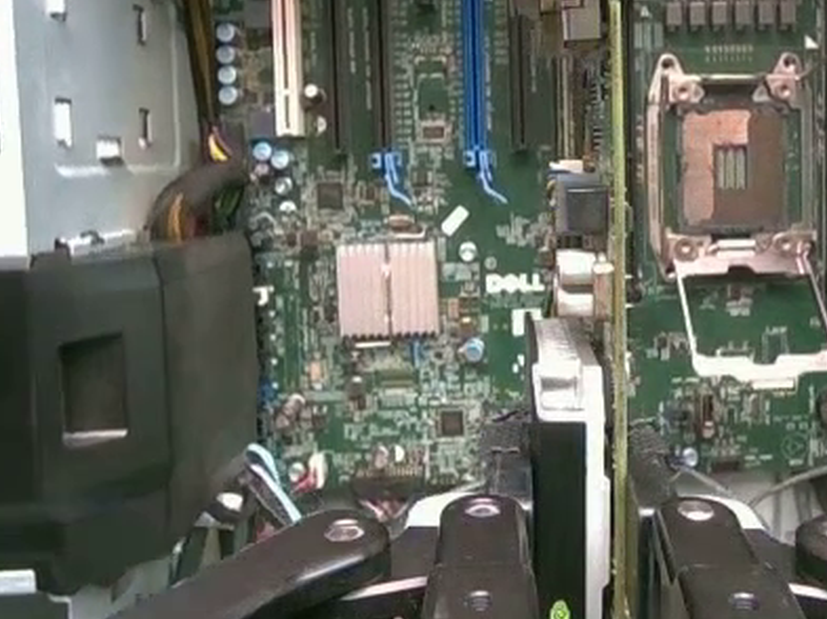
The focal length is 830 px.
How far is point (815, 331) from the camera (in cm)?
38.7
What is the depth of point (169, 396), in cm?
26.4
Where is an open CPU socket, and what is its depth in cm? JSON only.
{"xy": [731, 158], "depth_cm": 37.9}
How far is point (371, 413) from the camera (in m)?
0.381
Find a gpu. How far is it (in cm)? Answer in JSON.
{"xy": [573, 443], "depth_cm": 12.6}
